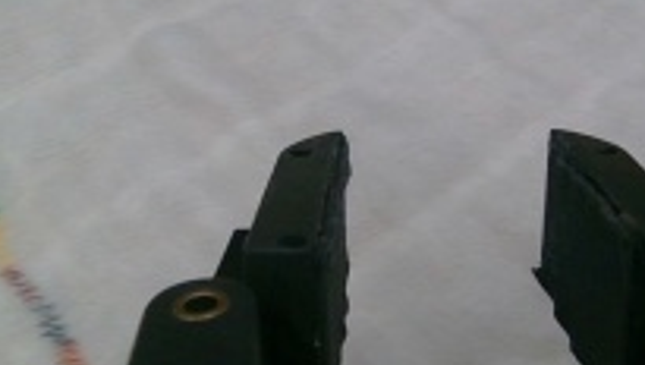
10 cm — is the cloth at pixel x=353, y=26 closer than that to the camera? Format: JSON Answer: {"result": false}
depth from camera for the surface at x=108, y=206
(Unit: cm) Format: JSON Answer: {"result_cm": 17.9}
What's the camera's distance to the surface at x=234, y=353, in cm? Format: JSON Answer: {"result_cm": 6.3}
